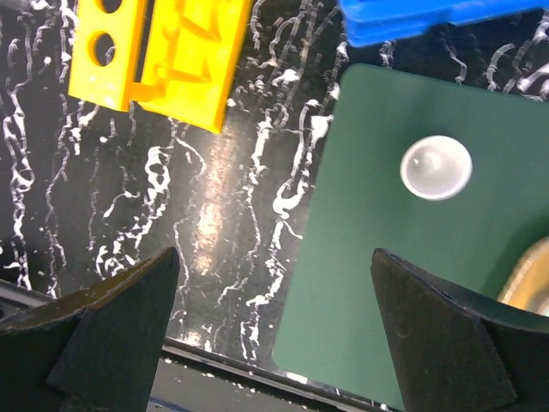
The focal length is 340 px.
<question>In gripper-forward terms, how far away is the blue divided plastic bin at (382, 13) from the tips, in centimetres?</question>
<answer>11.8 cm more.</answer>
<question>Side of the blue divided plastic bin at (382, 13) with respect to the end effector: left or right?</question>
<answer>Going by the photo, right.</answer>
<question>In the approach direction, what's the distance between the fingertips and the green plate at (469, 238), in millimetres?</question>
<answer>80 mm forward.</answer>
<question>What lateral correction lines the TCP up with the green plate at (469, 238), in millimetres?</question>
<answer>Around 162 mm to the right.</answer>
